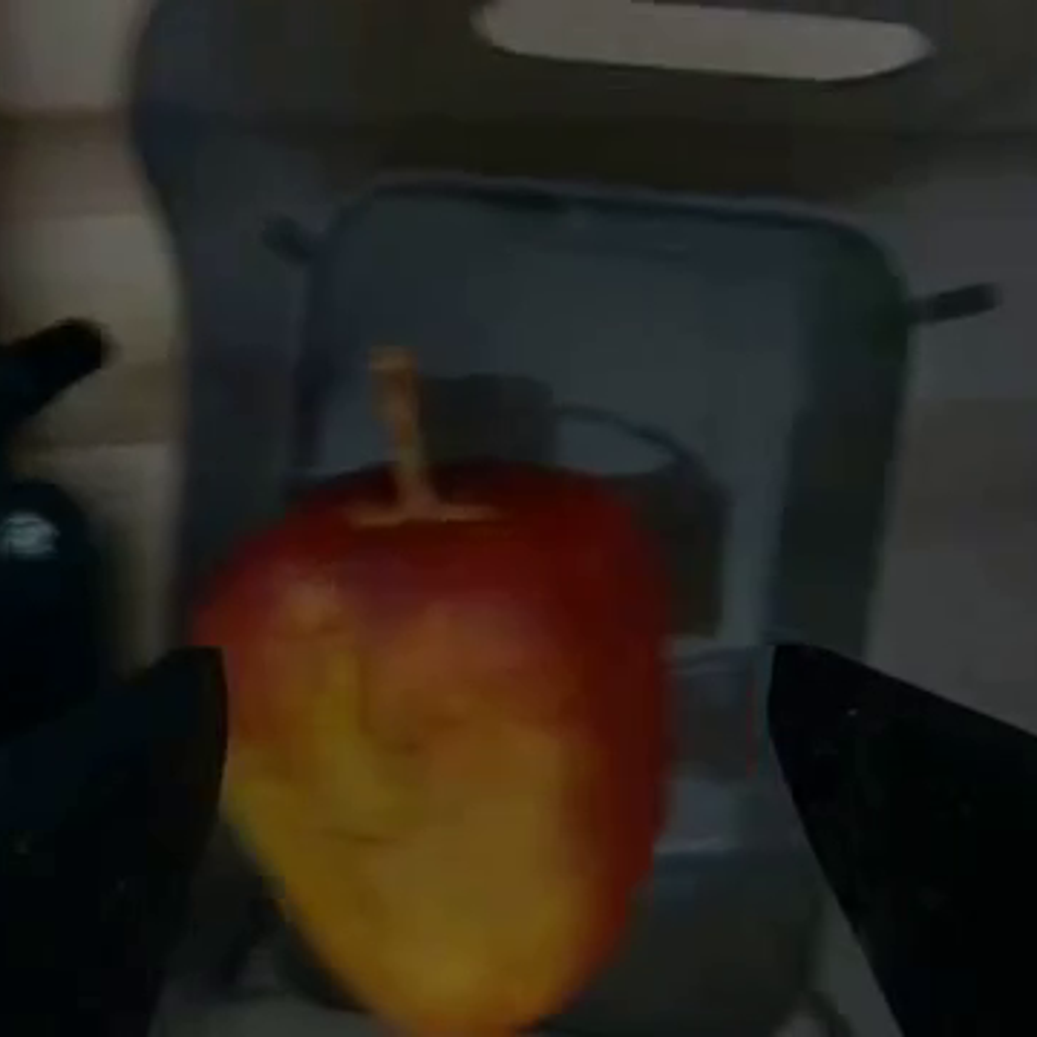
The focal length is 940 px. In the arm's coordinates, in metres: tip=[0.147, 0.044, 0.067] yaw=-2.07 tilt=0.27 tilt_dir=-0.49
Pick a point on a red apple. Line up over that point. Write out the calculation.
Red apple: at (439, 718)
Going straight down, the gripper lands at: (504, 654)
Offset right in the image ≈ -0.009 m
Offset up in the image ≈ -0.009 m
Image right, in the arm's axes = (cos(yaw), sin(yaw)) = (cos(-2.07), sin(-2.07)) = (-0.479, -0.878)
Image up, in the arm's axes = (-sin(yaw), cos(yaw)) = (0.878, -0.479)
Move = offset right × image right + offset up × image up = -0.009 × (-0.479, -0.878) + (-0.009) × (0.878, -0.479) = (-0.004, 0.012) m
Target = tip + move = (0.147, 0.044) + (-0.004, 0.012) = (0.143, 0.056) m
Distance to move = √((-0.004)² + 0.012²) = 0.013 m
Lined up before the move (within 0.02 m)? 0.013 < 0.02, so yes
